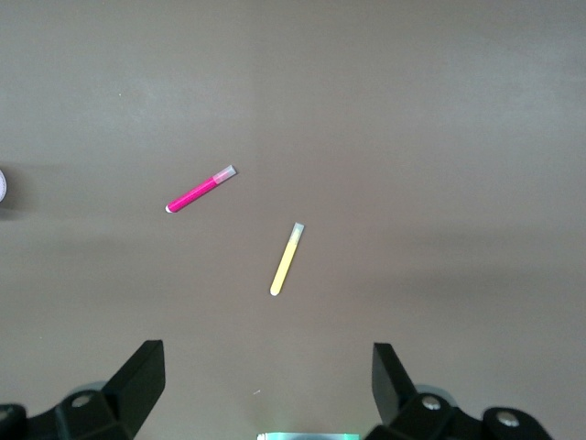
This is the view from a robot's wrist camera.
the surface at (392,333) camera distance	63 centimeters
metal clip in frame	No
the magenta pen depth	58 centimeters
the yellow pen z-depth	60 centimeters
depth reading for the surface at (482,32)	53 centimeters
